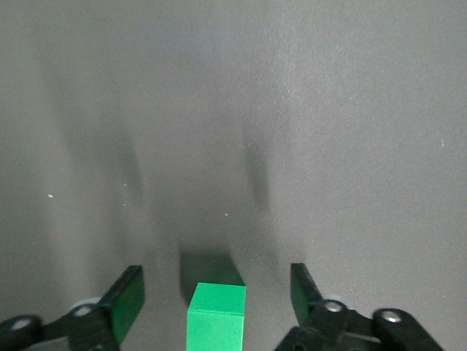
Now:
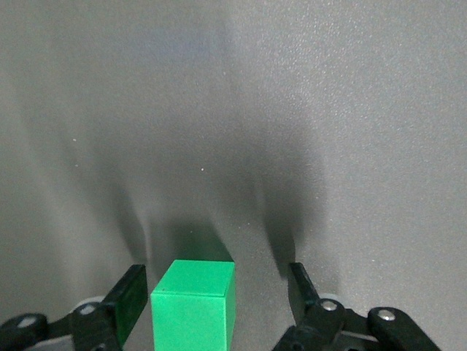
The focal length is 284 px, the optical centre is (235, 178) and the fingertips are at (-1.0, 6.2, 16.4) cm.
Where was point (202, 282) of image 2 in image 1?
[225, 302]
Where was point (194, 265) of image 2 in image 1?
[216, 288]
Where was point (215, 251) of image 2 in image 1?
[231, 276]
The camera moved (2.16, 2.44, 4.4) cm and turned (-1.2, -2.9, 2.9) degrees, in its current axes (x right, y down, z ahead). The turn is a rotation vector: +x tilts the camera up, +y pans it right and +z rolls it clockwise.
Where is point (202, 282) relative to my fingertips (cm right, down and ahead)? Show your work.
In image 1: (225, 302)
Lens distortion: small
Corrected for the turn = (225, 302) rotated by (1.2, 2.9, -2.9) degrees = (245, 295)
Parallax in x = 245 − 202 = 43 px
Pixels from centre = 245 − 235 = 10 px
Depth = (focal length × move right − pixels from centre × move ahead) / parallax = (284 × 2.16 − 10 × 4.4) / 43 = (613.44 − 44) / 43 = 569.44 / 43 = 13.2 cm
Right of the camera = (x − centre x) × depth / focal length = (202 − 235) × 13.2 / 284 = -1.5 cm
Down from the camera = (y − centre y) × depth / focal length = (282 − 178) × 13.2 / 284 = 4.8 cm
From the fingertips = (right, down, depth) − fingertips = (-1.5, 4.8, 13.2) − (-1.0, 6.2, 16.4) = (-0.5, -1.4, -3.2) cm
Between the fingers? maybe
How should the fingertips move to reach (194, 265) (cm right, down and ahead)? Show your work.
In image 1: (216, 288)
Lens distortion: small
Corrected for the turn = (216, 288) rotated by (1.2, 2.9, -2.9) degrees = (236, 281)
Parallax in x = 236 − 194 = 42 px
Pixels from centre = 236 − 235 = 1 px
Depth = (focal length × move right − pixels from centre × move ahead) / parallax = (284 × 2.16 − 1 × 4.4) / 42 = (613.44 − 4.4) / 42 = 609.04 / 42 = 14.5 cm
Right of the camera = (x − centre x) × depth / focal length = (194 − 235) × 14.5 / 284 = -2.1 cm
Down from the camera = (y − centre y) × depth / focal length = (265 − 178) × 14.5 / 284 = 4.4 cm
From the fingertips = (right, down, depth) − fingertips = (-2.1, 4.4, 14.5) − (-1.0, 6.2, 16.4) = (-1.1, -1.8, -1.9) cm
Between the fingers? no
